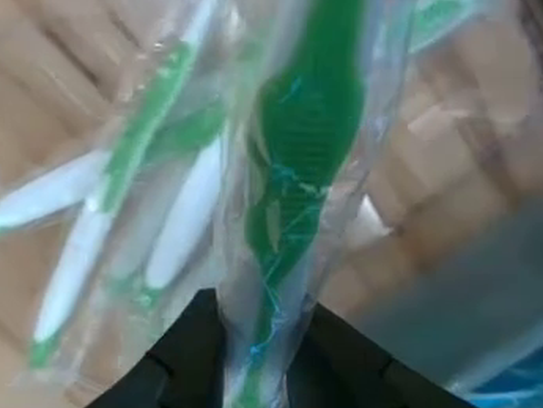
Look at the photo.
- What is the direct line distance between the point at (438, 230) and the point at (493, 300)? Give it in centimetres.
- approximately 3.3 centimetres
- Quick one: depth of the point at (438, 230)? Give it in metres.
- approximately 0.211 metres
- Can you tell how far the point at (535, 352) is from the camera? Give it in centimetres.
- approximately 19.6 centimetres
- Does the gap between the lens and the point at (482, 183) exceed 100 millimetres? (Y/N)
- Y
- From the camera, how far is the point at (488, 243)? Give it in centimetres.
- approximately 21.4 centimetres
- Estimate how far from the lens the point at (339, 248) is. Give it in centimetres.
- approximately 20.7 centimetres
